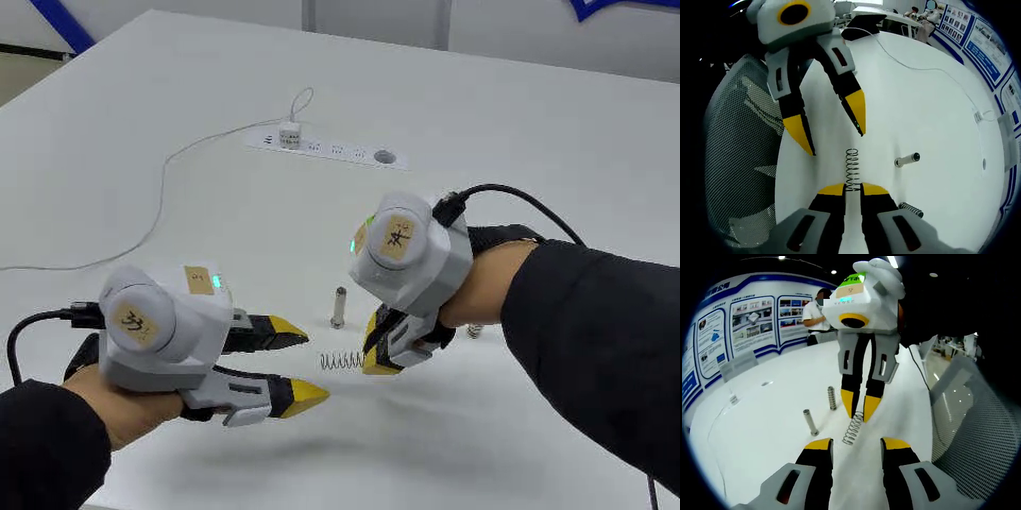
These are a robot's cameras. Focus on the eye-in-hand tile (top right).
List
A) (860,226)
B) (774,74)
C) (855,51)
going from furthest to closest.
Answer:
(855,51) → (860,226) → (774,74)

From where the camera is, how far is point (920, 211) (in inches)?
3.69

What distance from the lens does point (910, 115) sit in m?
0.21

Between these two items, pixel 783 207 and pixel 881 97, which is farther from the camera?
pixel 881 97

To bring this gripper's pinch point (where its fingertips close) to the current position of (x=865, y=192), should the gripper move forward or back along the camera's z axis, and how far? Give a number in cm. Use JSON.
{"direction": "back", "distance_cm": 4.1}

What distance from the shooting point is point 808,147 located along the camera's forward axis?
0.355 feet

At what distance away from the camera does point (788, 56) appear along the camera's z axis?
8.3cm

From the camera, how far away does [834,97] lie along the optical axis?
222mm

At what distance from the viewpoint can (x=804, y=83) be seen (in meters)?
0.24

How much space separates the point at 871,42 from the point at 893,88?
276 millimetres

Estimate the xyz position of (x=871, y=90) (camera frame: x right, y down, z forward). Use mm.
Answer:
(37, -89, 231)

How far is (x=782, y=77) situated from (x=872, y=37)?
484 millimetres

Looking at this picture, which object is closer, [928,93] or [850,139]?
[850,139]

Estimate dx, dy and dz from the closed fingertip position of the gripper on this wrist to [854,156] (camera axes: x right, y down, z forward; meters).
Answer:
(-0.004, -0.021, 0.053)

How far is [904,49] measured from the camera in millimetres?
334

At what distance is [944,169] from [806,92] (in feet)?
1.14

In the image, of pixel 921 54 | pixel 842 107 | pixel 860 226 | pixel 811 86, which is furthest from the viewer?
pixel 921 54

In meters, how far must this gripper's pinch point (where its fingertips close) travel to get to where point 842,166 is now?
0.05

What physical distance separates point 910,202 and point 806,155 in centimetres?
20.1

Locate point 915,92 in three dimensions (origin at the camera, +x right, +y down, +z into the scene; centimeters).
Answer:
(15.3, -9.7, 23.6)

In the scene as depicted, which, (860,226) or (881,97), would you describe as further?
(881,97)

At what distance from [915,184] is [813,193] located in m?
0.18

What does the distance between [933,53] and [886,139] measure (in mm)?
592

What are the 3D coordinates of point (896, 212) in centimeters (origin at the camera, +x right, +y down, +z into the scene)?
(2.6, 4.9, 5.1)

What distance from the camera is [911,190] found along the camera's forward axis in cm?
15.6

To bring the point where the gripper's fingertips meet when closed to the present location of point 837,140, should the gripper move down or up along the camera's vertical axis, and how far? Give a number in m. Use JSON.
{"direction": "up", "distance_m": 0.045}

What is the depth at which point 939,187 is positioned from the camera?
15.4 cm
